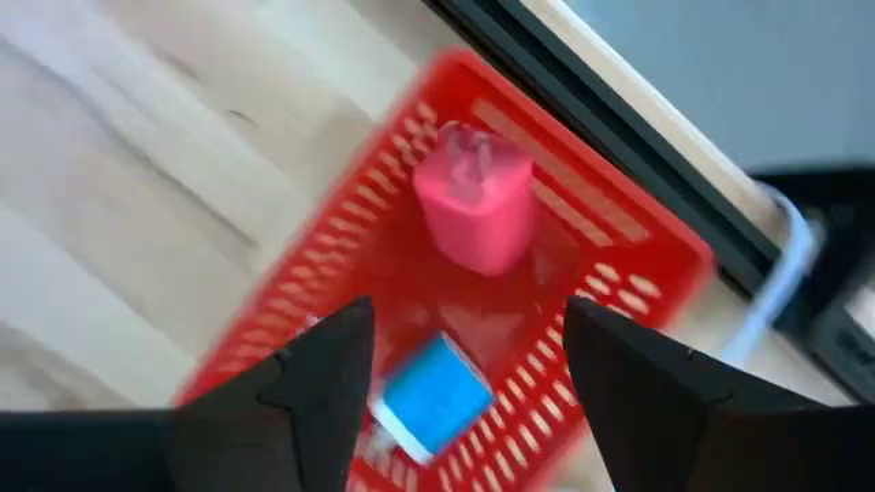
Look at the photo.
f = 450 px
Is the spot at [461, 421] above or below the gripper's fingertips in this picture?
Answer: Below.
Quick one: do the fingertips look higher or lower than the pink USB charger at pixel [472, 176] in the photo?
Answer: Lower.
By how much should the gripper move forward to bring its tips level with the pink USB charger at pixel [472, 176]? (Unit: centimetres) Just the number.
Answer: 5.6
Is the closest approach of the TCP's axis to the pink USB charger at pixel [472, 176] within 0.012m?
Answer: No.
